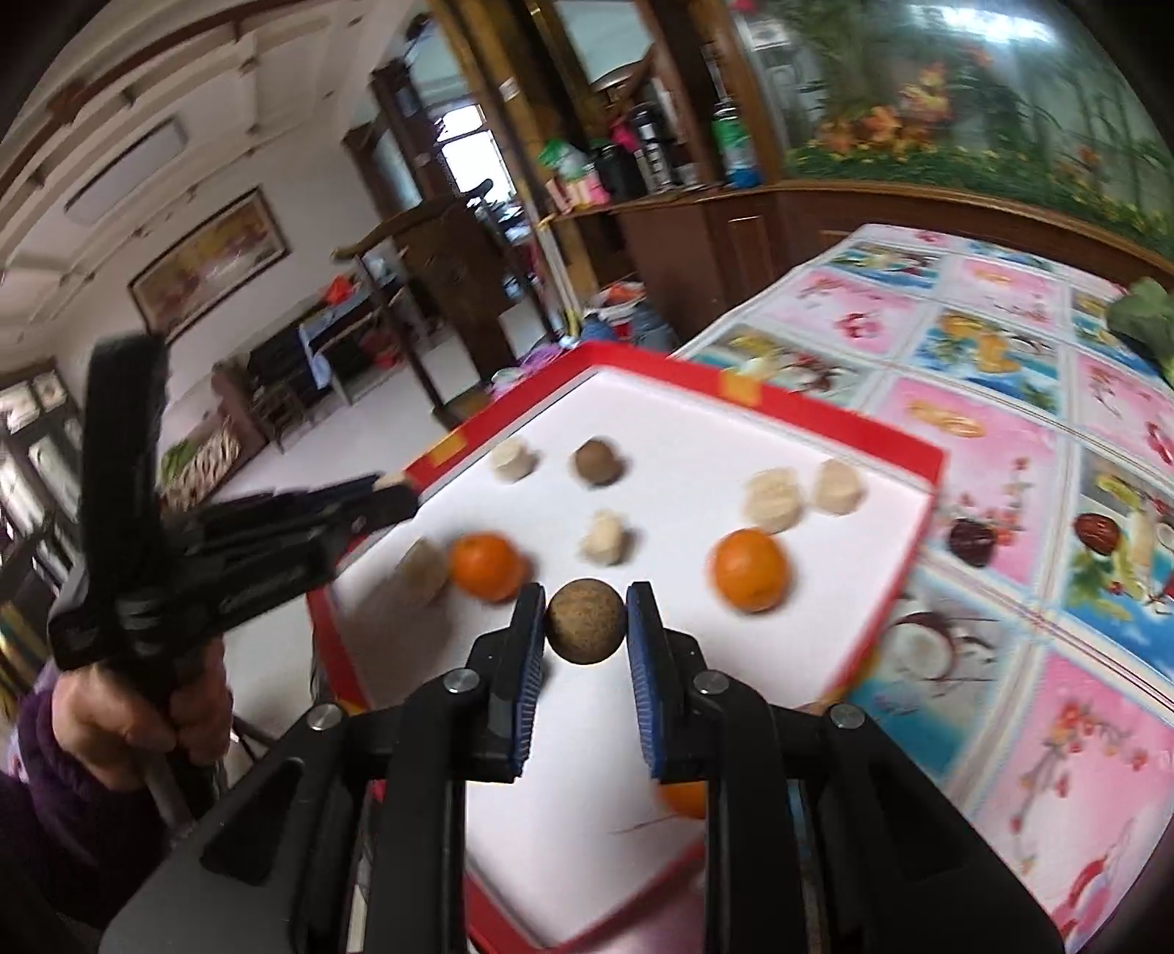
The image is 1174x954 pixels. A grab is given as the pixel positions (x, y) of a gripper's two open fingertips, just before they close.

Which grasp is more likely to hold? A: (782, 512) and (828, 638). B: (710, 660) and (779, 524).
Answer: B

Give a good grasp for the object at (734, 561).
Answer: [[682, 586], [816, 583]]

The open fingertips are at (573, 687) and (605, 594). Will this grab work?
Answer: No

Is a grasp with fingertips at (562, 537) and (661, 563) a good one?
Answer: Yes

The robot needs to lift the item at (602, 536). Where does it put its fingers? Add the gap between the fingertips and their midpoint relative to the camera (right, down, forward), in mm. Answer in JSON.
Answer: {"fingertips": [[577, 538], [645, 564]], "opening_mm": 37, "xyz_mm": [12, 29, 197]}

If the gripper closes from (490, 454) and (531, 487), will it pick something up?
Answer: Yes

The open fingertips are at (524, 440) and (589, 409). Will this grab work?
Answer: No

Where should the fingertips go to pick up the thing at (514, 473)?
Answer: [[479, 485], [548, 449]]

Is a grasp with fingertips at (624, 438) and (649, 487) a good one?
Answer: No

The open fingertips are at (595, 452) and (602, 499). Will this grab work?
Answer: Yes

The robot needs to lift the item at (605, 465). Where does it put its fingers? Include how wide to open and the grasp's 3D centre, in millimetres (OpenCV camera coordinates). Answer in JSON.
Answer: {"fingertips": [[543, 494], [657, 457]], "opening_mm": 62, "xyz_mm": [9, -4, 234]}

